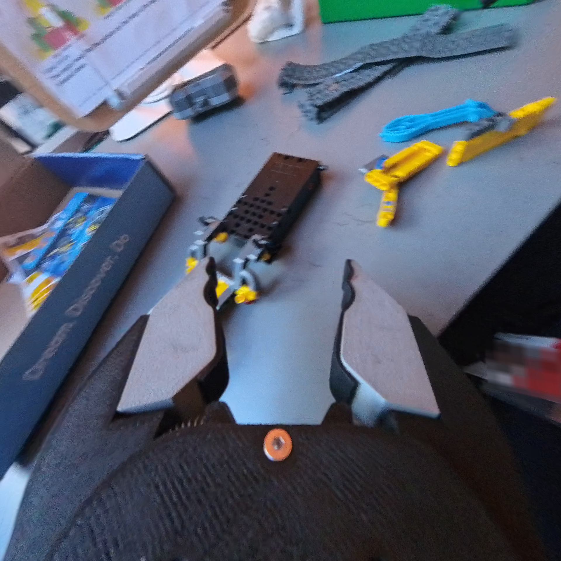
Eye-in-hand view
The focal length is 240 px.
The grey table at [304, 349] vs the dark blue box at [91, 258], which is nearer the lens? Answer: The grey table is closer to the camera.
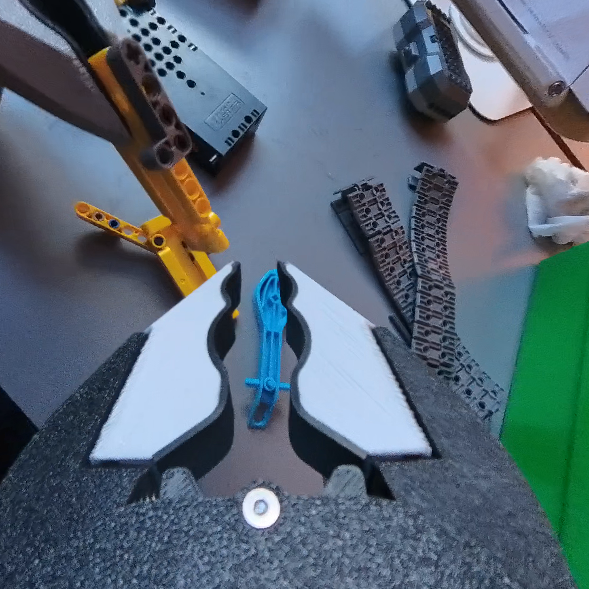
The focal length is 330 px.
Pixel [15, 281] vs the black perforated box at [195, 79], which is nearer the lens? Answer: Pixel [15, 281] is closer to the camera.
